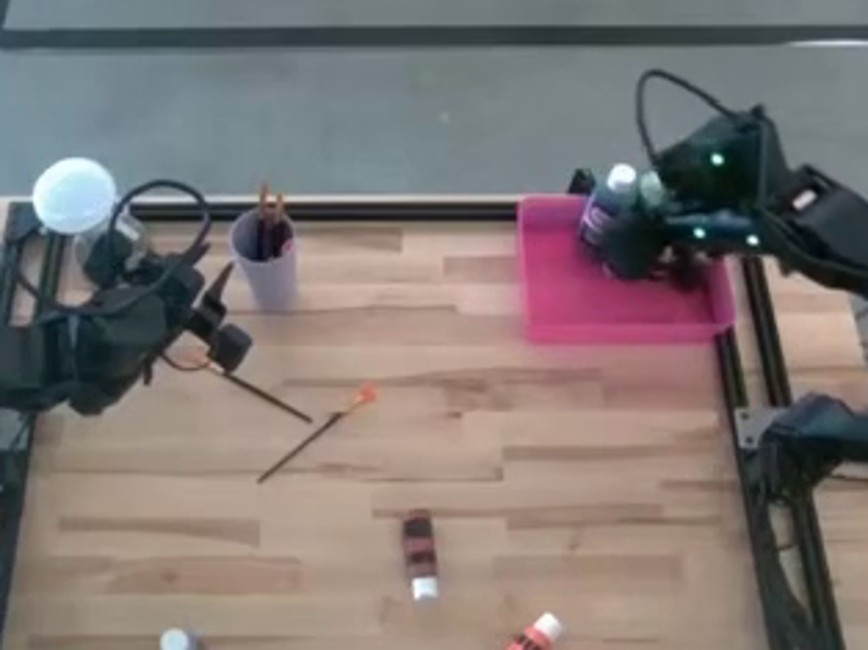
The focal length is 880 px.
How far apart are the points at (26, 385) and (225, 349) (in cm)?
19.1
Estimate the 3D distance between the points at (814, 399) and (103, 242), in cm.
74.9
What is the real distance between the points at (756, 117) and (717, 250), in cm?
13.3
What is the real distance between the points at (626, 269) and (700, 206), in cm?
9.1
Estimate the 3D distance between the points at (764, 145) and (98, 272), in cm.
63.8
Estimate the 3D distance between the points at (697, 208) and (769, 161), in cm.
10.0
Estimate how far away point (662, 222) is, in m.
0.900
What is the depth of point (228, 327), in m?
0.871
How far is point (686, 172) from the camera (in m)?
0.849
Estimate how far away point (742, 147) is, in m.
0.762
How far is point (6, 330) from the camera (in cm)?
78.9
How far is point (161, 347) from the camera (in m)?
0.857
